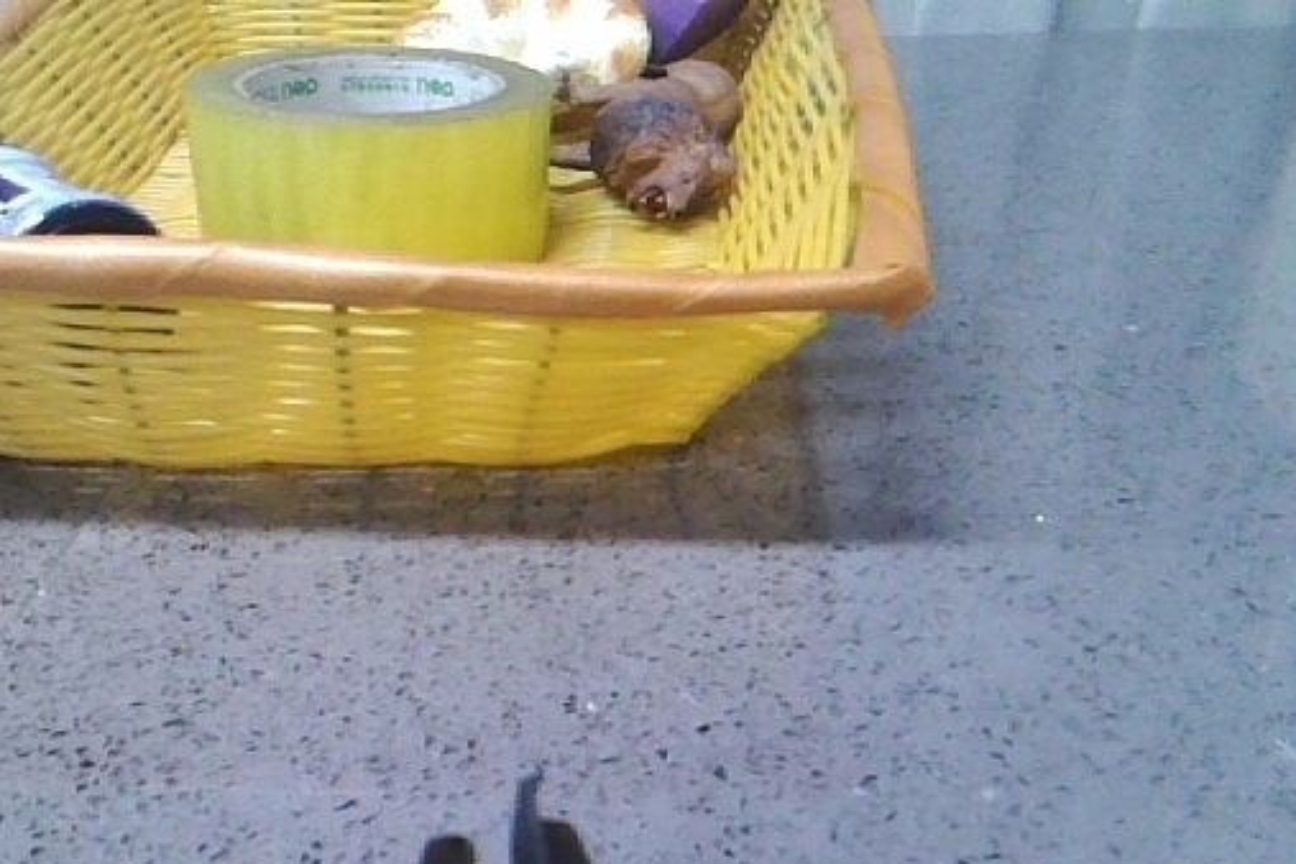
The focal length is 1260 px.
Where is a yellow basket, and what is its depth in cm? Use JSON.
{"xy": [310, 359], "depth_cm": 25.2}
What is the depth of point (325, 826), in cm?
20.1
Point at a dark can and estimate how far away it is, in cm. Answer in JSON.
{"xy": [19, 187], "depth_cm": 30.9}
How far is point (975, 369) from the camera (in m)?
0.332
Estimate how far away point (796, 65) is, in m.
0.389
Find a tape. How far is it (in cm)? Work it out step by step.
Location: (374, 152)
Edge pixels: (190, 143), (548, 158)
Span in the image = √((548 − 190)² + (158 − 143)²) = 358 px
Physical span ≈ 10.4 cm
Depth = focal length × physical span / span in the image = 1260 × 10.4 / 358 = 36.6 cm
